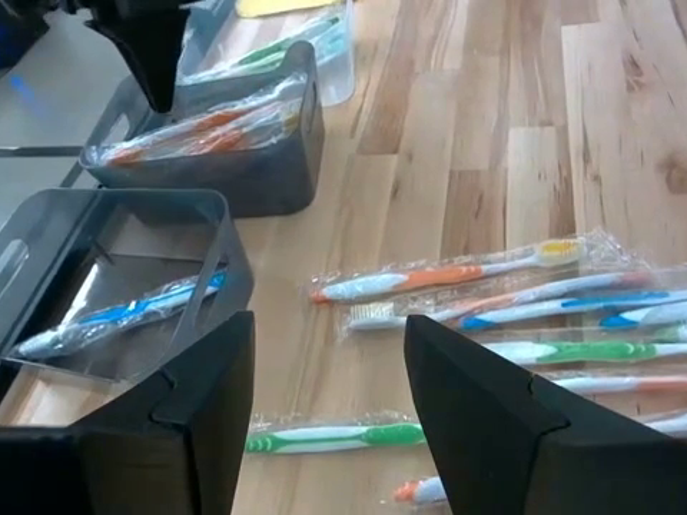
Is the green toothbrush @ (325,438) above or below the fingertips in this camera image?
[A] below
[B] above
A
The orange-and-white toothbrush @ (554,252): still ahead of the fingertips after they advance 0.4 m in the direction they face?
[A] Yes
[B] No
B
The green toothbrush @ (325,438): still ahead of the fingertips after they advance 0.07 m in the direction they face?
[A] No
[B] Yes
B
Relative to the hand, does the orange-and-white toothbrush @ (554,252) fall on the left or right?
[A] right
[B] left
A
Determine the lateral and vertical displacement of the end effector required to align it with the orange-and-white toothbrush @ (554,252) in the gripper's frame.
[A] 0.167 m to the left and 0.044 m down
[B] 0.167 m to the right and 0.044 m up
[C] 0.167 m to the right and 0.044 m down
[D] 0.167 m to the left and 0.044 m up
C
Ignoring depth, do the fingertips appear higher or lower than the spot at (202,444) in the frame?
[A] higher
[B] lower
A
